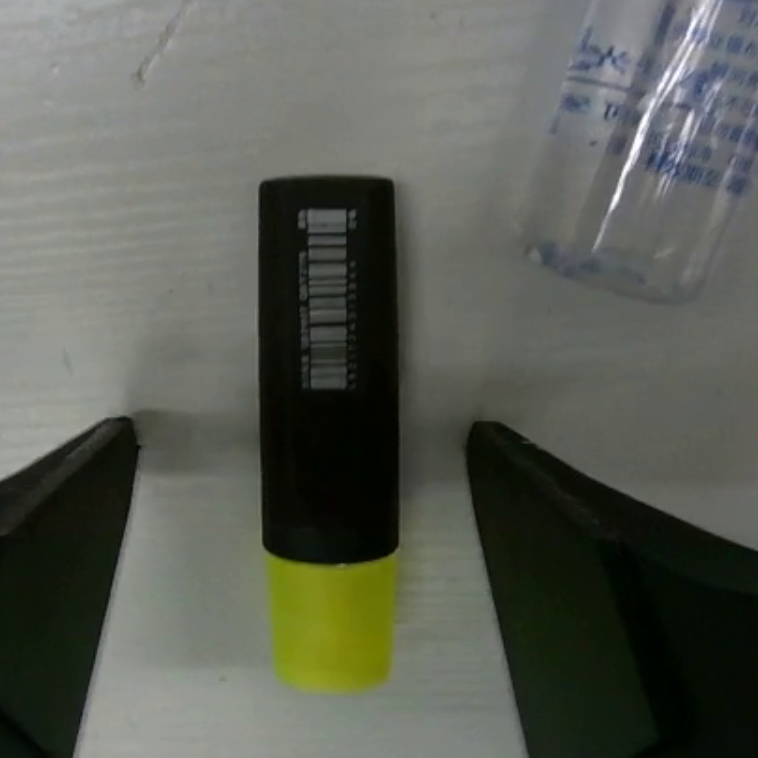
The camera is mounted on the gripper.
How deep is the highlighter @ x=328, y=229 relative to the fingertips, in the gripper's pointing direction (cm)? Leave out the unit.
1.4

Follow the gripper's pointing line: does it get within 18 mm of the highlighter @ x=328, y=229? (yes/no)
no

